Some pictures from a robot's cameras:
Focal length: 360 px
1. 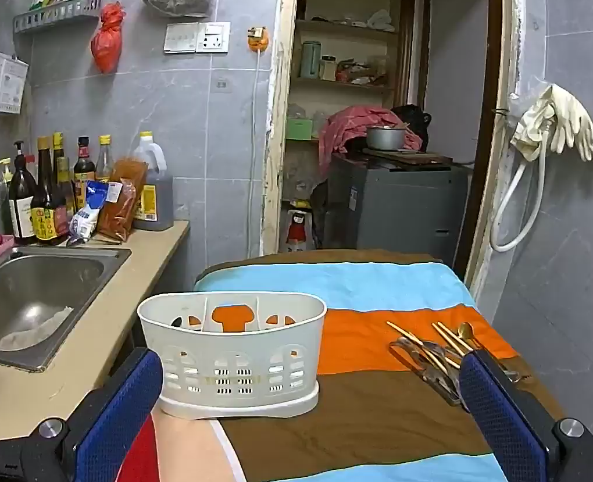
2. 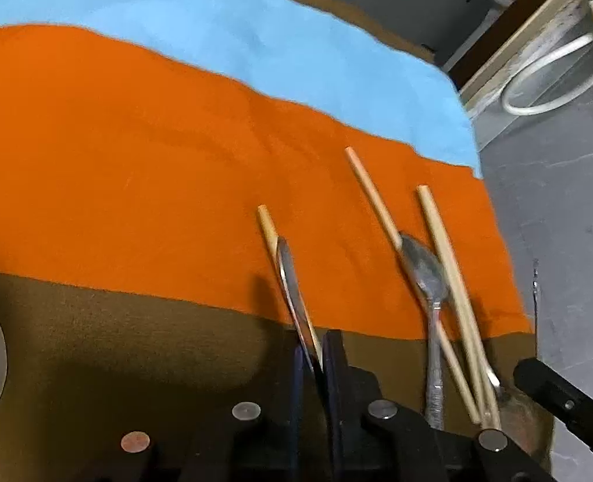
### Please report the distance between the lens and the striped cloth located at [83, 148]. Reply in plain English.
The striped cloth located at [83, 148] appears at a camera distance of 14.1 cm.

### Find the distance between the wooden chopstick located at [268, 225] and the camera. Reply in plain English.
Along the camera's viewing axis, the wooden chopstick located at [268, 225] is 16.8 cm out.

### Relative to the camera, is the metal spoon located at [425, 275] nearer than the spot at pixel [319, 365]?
nope

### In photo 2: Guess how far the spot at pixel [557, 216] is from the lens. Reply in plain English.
The depth of the spot at pixel [557, 216] is 62.8 cm.

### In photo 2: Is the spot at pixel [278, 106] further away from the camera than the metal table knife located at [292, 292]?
yep

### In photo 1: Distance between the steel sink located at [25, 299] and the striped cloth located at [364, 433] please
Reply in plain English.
The segment joining the steel sink located at [25, 299] and the striped cloth located at [364, 433] has a length of 81.2 cm.

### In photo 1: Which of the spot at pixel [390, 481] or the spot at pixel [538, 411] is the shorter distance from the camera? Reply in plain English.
In the comparison between the spot at pixel [390, 481] and the spot at pixel [538, 411], the closer to the camera is the spot at pixel [538, 411].

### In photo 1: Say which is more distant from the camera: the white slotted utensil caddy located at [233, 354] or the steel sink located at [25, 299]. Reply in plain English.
Depth comparison of the white slotted utensil caddy located at [233, 354] and the steel sink located at [25, 299]: the farther is the steel sink.

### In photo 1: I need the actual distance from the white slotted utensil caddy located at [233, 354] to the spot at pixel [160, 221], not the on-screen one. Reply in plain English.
The Euclidean distance from the white slotted utensil caddy located at [233, 354] to the spot at pixel [160, 221] measures 64.6 cm.

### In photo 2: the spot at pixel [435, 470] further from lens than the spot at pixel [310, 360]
nope

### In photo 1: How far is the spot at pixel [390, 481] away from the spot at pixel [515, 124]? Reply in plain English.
From the spot at pixel [390, 481] to the spot at pixel [515, 124] it is 101.4 cm.

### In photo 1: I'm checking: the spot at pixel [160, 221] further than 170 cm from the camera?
nope

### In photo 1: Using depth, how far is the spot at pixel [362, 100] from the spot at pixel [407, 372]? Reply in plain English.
The segment joining the spot at pixel [362, 100] and the spot at pixel [407, 372] has a length of 208.3 cm.

